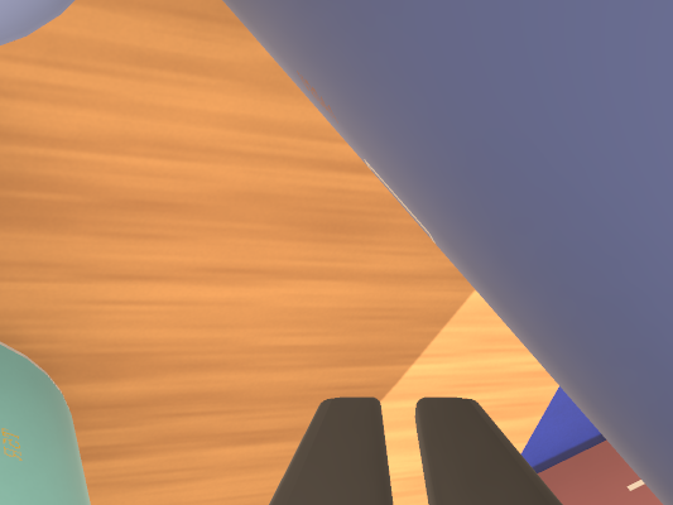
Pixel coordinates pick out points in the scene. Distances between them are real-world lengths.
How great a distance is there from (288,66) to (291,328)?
0.088 m

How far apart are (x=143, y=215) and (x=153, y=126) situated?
0.056 ft

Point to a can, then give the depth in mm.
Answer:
(566, 144), 44 mm

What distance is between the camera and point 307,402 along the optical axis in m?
0.189

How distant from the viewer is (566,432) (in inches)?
9.73

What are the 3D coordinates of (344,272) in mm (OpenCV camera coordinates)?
(2, 4, 170)

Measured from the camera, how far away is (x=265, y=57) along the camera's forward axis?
135 mm

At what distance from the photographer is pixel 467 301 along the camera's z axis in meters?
0.191

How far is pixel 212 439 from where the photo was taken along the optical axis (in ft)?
0.601

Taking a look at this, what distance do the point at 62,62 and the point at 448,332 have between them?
10.9 centimetres

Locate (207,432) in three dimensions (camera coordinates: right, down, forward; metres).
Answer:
(-0.028, 0.039, 0.181)

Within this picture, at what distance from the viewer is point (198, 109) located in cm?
13.6

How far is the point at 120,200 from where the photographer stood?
140mm

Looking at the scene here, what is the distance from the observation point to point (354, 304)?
0.177 metres
